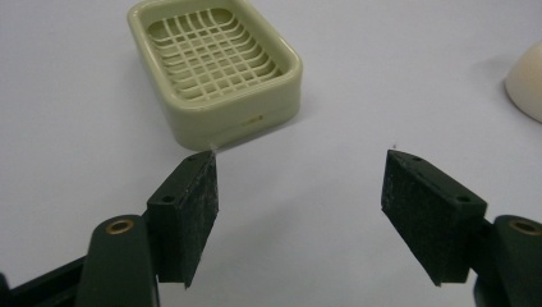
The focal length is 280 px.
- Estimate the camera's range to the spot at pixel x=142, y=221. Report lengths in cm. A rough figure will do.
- 7 cm
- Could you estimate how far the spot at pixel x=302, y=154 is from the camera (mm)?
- 169 mm
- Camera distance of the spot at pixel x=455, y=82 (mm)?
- 211 mm
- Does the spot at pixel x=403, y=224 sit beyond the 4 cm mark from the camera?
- Yes
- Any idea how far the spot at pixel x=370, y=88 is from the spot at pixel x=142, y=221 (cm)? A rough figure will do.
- 18 cm
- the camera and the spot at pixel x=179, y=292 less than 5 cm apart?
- No
